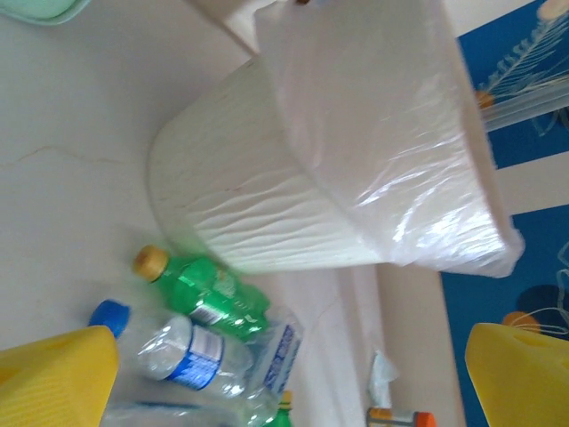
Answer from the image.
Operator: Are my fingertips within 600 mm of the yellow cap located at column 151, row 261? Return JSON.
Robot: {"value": true}
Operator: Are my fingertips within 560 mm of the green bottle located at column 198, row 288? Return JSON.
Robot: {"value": true}
